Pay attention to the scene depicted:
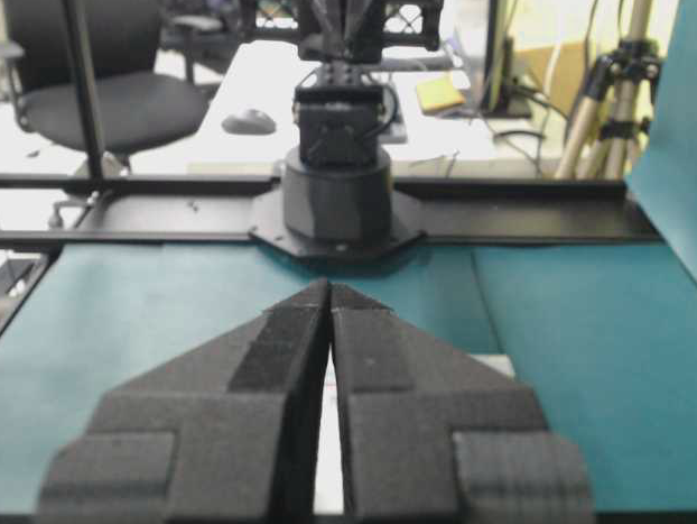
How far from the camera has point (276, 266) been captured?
0.663 metres

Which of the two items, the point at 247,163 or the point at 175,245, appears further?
the point at 247,163

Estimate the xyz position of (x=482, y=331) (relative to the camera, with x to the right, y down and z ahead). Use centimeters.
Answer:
(10.5, 5.5, 57.4)

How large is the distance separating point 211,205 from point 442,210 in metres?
0.246

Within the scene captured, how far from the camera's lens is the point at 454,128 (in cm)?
117.4

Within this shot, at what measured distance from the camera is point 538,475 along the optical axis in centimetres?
7.7

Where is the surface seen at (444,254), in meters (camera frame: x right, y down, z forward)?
(0.090, -0.007, 0.688)

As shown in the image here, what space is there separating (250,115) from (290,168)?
516 millimetres

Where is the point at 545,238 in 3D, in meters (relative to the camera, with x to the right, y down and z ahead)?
(0.192, -0.023, 0.716)

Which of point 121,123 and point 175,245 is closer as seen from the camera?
point 175,245

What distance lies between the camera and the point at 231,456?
0.079 meters

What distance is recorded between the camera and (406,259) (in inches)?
26.67

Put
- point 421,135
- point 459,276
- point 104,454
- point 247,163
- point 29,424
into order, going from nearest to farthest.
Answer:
point 104,454 < point 29,424 < point 459,276 < point 247,163 < point 421,135

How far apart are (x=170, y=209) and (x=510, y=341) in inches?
15.29

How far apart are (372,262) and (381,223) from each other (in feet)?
0.131

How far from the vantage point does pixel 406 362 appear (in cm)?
9.9

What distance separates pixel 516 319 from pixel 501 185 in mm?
259

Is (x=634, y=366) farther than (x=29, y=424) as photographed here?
Yes

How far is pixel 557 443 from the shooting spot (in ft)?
0.256

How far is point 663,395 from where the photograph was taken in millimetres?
509

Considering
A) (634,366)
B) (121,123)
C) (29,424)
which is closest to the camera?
(29,424)

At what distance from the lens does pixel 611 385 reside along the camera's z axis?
0.518 metres

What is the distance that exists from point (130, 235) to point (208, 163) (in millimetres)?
326
